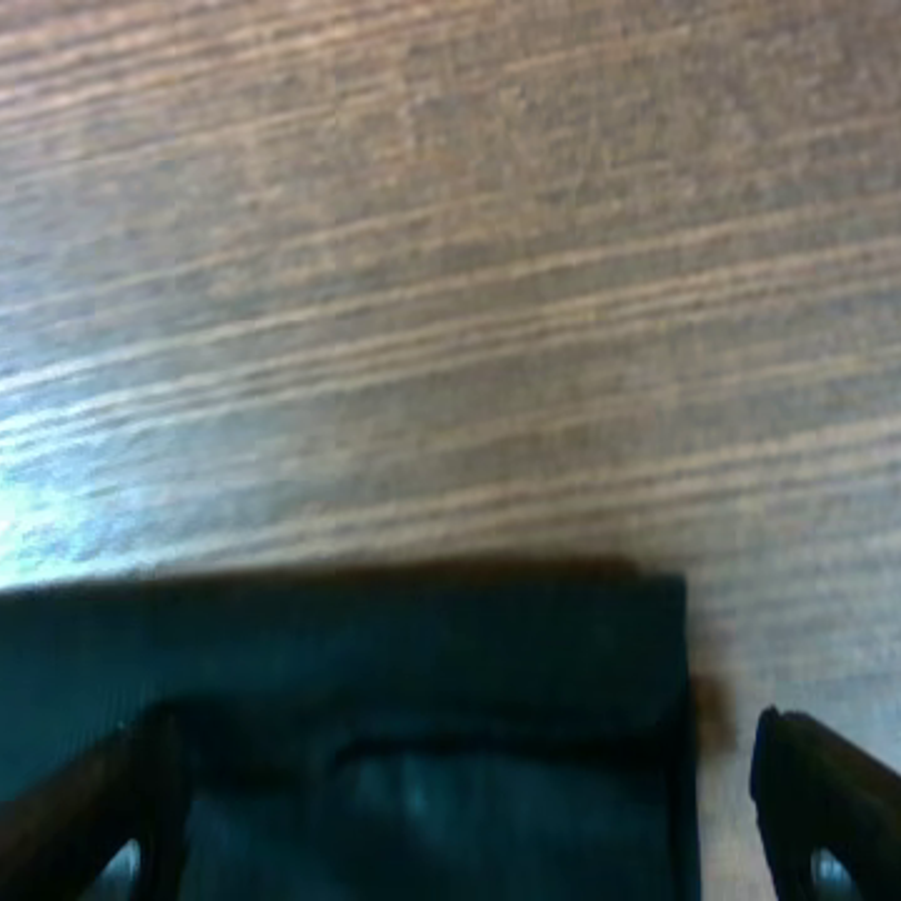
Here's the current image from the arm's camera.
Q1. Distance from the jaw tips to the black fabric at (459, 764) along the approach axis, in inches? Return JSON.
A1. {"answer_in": 0.3}

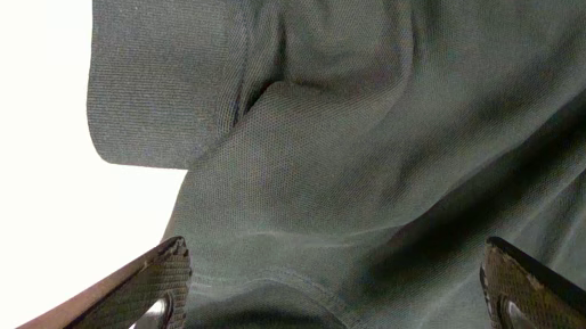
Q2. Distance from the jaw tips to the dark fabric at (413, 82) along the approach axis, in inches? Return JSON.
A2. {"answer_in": 3.6}

